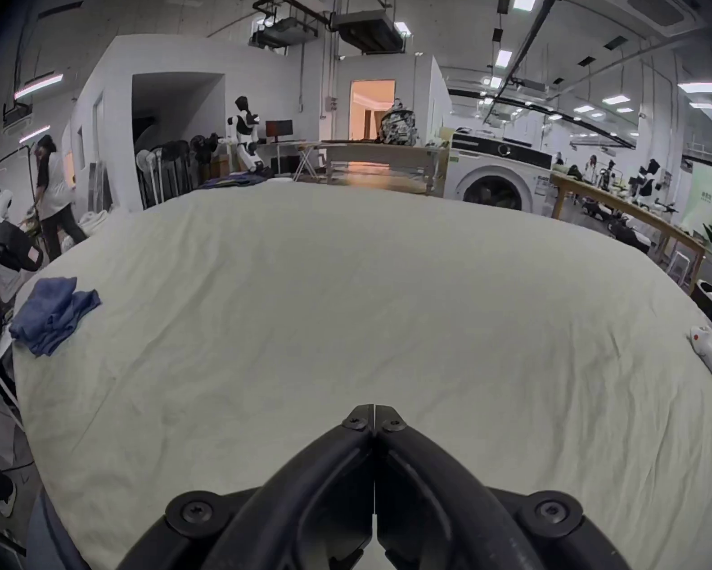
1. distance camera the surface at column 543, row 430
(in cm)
15.7 centimetres.
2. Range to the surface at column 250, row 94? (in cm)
401.6 centimetres.
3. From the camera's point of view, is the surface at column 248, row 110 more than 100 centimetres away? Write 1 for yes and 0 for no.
1
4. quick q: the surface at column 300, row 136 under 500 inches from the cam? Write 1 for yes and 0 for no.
1
